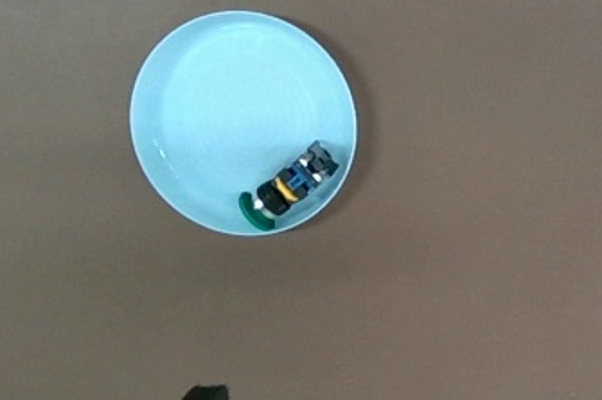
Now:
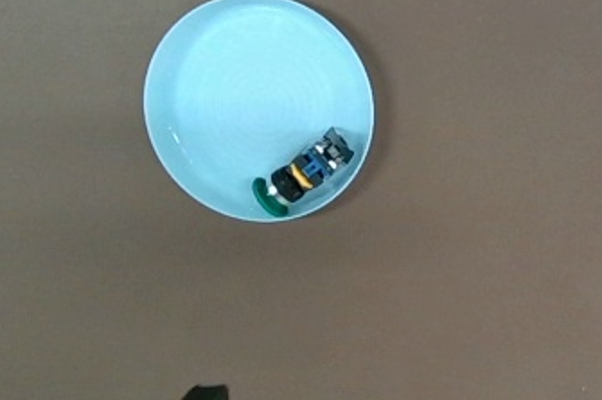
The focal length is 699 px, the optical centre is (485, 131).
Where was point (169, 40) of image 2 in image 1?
[154, 59]
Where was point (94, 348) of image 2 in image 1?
[86, 366]
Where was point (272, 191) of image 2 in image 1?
[258, 204]
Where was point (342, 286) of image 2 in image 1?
[330, 297]
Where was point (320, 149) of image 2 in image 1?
[304, 162]
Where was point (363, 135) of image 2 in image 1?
[347, 147]
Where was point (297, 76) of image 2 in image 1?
[280, 91]
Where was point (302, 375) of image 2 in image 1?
[293, 388]
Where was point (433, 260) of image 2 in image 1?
[420, 270]
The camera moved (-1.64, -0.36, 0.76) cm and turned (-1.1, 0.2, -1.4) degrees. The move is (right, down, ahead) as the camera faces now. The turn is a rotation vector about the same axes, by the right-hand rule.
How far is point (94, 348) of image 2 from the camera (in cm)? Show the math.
Same point in image 1: (86, 366)
Lens distortion: small
Corrected for the turn = (86, 366) rotated by (1.1, -0.2, 1.4) degrees = (80, 342)
Parallax in x = 80 − 94 = -14 px
Pixels from centre = 80 − 485 = -405 px
Depth = (focal length × move right − pixels from centre × move ahead) ÷ parallax = (699 × (-1.64) − (-405) × 0.76) ÷ (-14) = (-1146.36 − (-307.8)) ÷ (-14) = -838.56 ÷ (-14) = 59.9 cm
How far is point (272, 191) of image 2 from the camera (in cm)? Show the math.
Same point in image 1: (258, 204)
Lens distortion: small
Corrected for the turn = (258, 204) rotated by (1.1, -0.2, 1.4) degrees = (254, 185)
Parallax in x = 254 − 272 = -18 px
Pixels from centre = 254 − 485 = -231 px
Depth = (focal length × move right − pixels from centre × move ahead) ÷ parallax = (699 × (-1.64) − (-231) × 0.76) ÷ (-18) = (-1146.36 − (-175.56)) ÷ (-18) = -970.8 ÷ (-18) = 53.9 cm
